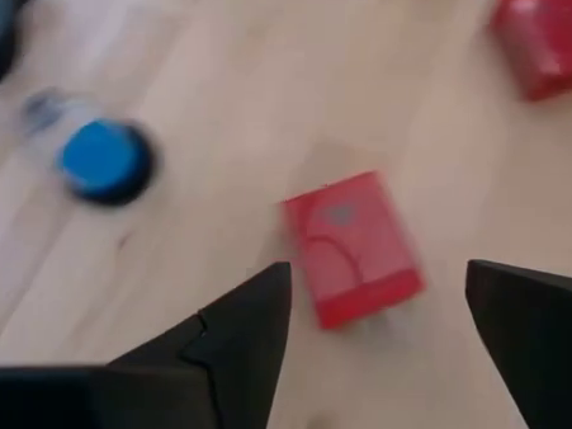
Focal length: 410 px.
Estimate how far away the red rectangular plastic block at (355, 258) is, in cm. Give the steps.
Physical size ≈ 5.4 cm
Opposite edges: (330, 185), (374, 312)
Apparent size = √((374 − 330)² + (312 − 185)²) = 134 px
Depth = focal length × physical size ÷ apparent size = 410 × 5.4 ÷ 134 = 16.5 cm
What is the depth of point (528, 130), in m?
0.215
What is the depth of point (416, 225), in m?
0.198
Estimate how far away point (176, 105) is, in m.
0.215
